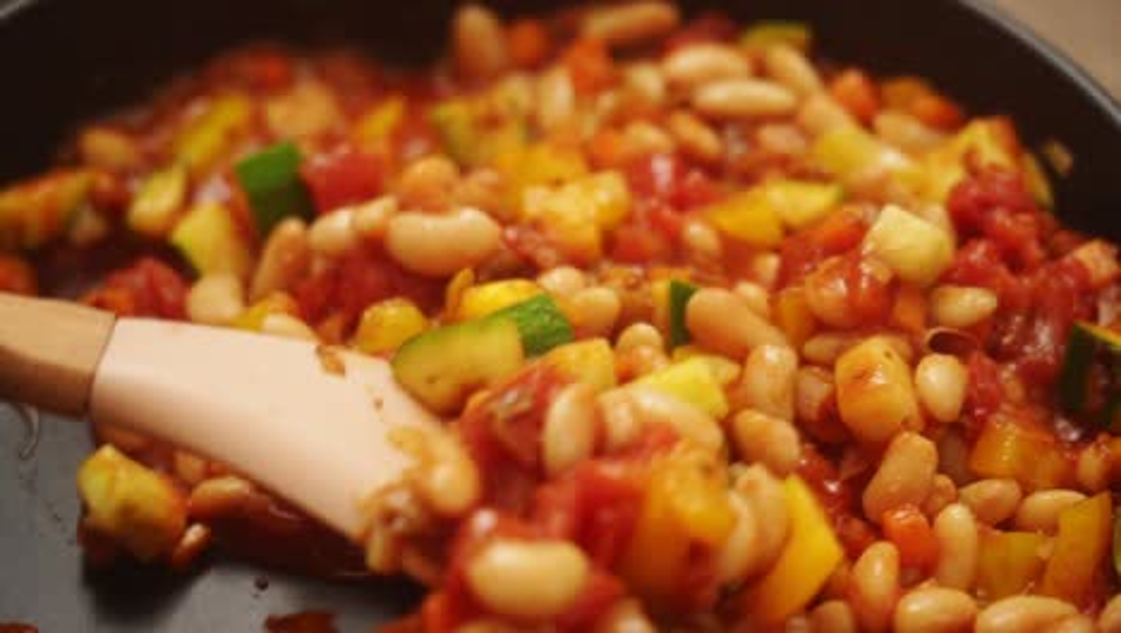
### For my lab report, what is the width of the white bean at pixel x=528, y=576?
1.0 cm

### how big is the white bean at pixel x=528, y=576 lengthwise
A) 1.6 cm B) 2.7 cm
A)

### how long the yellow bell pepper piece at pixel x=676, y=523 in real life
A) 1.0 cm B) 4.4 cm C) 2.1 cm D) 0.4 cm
C)

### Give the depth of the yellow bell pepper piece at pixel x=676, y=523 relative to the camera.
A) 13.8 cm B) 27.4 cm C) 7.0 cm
B)

